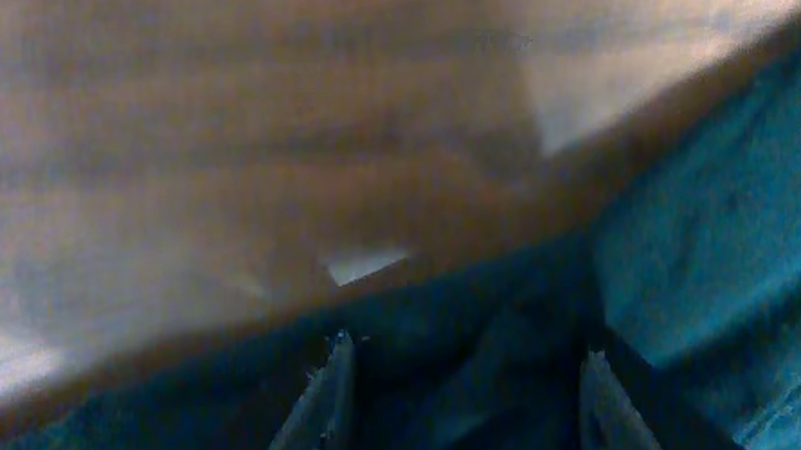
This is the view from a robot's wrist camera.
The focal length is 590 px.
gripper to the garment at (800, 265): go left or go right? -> Right
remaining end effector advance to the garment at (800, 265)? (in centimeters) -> 1 centimeter
